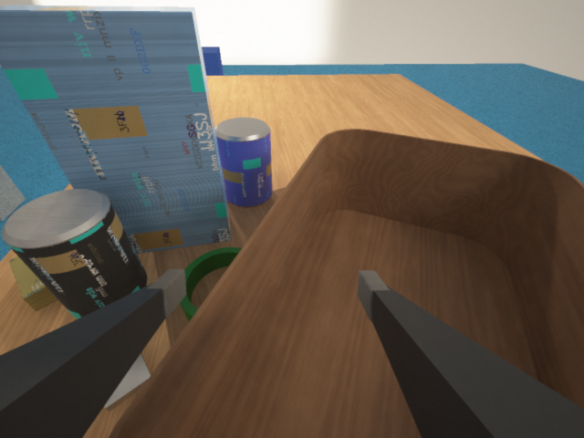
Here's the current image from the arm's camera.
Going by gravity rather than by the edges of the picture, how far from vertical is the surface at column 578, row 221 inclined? 0 deg
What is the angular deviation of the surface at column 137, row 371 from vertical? 90 deg
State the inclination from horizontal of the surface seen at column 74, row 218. 0 deg
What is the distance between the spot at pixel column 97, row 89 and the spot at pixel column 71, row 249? 12.8 centimeters
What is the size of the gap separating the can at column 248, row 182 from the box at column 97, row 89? 1.8 centimeters
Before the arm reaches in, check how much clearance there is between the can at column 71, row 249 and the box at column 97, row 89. 1.4 centimeters
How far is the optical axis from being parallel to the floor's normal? 50 deg
